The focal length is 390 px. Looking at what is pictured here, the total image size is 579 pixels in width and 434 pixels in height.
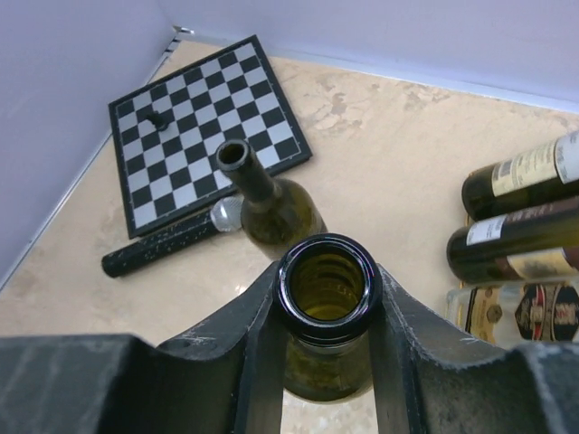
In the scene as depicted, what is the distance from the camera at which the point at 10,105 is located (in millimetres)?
678

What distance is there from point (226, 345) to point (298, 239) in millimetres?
304

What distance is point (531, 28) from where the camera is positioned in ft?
1.641

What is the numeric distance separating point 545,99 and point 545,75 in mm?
36

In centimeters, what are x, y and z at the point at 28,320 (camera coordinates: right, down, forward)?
(-40.7, 16.3, 65.6)

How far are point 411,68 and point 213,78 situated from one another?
35.9cm

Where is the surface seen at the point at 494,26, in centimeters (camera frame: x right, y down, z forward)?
(28.9, -26.9, 52.5)

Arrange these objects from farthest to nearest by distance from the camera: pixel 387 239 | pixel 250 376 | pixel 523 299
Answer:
pixel 387 239 → pixel 523 299 → pixel 250 376

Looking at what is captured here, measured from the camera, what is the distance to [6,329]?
2.171 ft

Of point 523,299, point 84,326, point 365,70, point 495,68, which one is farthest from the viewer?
point 365,70

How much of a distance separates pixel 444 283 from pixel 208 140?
44.3 cm

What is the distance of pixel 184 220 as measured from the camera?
64.2 centimetres

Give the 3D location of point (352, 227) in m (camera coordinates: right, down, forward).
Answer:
(0.092, 0.015, 0.563)

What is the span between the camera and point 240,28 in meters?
0.793

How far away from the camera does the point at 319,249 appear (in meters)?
0.122

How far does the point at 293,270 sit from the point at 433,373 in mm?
66

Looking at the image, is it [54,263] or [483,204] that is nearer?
[483,204]

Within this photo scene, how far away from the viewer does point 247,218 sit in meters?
0.379

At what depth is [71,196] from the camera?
74.8 centimetres

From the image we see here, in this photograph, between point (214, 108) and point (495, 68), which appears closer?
point (495, 68)

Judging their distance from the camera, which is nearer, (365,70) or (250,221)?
(250,221)

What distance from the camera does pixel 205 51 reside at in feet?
2.703

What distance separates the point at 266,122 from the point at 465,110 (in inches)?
12.66
